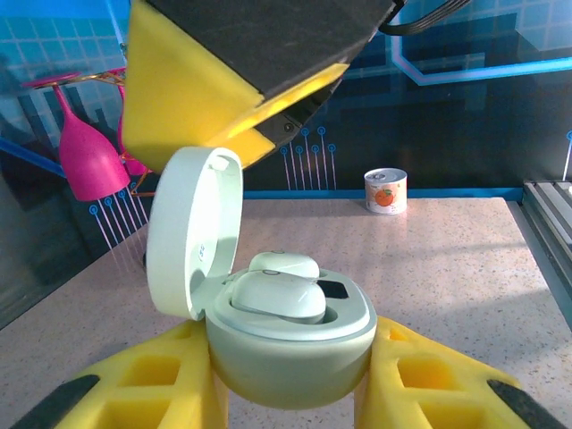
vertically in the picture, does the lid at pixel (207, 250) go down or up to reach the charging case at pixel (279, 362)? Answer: down
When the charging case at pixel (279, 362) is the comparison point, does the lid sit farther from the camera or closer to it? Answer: farther
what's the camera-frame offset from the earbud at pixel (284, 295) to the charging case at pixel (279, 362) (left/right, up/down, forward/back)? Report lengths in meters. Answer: left: 0.001 meters / down: 0.010 meters / back: 0.009 meters
